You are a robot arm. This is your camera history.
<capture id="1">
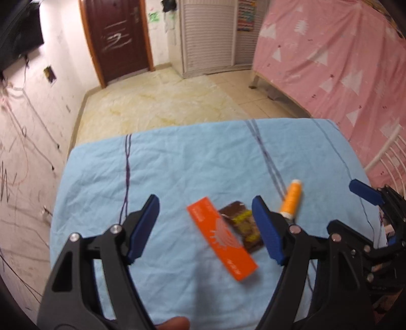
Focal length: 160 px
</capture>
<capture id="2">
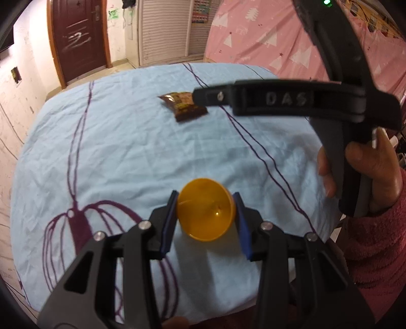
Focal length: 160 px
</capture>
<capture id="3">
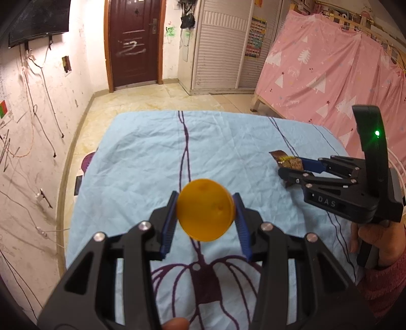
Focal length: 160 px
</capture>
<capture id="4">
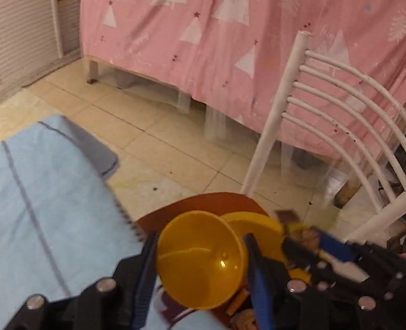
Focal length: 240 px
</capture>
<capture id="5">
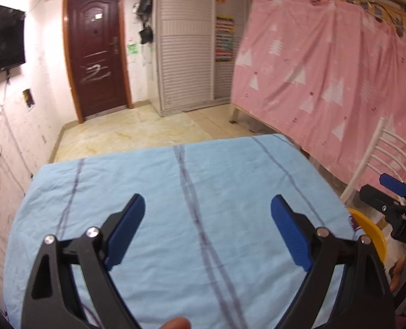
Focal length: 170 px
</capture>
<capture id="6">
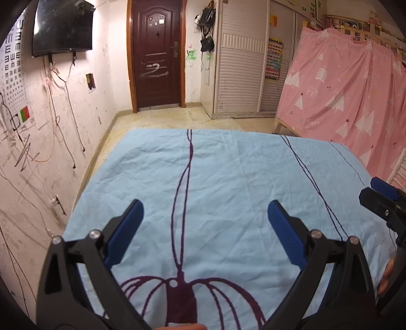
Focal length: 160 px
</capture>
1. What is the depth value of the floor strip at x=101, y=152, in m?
It's 1.49 m away.
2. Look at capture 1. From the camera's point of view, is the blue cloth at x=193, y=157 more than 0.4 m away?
no
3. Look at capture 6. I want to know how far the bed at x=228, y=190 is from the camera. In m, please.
Close to 0.20 m.
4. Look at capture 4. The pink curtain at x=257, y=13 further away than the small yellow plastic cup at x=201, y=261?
yes
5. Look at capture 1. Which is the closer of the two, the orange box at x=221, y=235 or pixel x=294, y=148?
It looks like the orange box at x=221, y=235 is nearer.
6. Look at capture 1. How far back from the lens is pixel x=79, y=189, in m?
Depth: 0.18 m.
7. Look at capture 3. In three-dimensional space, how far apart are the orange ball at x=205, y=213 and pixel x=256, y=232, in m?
Approximately 0.04 m.
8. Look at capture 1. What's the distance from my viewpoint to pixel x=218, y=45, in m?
Close to 1.66 m.
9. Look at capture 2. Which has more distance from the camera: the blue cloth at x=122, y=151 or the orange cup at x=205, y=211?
That would be the blue cloth.
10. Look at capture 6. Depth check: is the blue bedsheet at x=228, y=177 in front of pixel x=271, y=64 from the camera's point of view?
yes
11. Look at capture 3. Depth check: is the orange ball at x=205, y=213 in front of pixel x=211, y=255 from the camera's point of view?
yes
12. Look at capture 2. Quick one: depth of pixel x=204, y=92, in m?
0.12 m, roughly.
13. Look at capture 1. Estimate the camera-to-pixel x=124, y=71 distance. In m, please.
It's 1.90 m away.
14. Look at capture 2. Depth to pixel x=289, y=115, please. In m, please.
It's about 0.07 m away.
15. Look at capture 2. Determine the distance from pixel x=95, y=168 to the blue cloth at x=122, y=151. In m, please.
The distance is about 0.04 m.
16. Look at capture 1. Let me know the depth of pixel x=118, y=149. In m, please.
Roughly 0.22 m from the viewpoint.
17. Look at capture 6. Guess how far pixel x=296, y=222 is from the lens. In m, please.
It's roughly 0.08 m from the lens.
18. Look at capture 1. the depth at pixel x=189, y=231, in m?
0.16 m from the camera.
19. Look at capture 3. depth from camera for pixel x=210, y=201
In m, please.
0.10 m or so.
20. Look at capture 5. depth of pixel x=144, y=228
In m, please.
The depth is 0.20 m.
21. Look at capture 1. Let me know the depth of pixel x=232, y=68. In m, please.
I'd estimate 2.03 m.
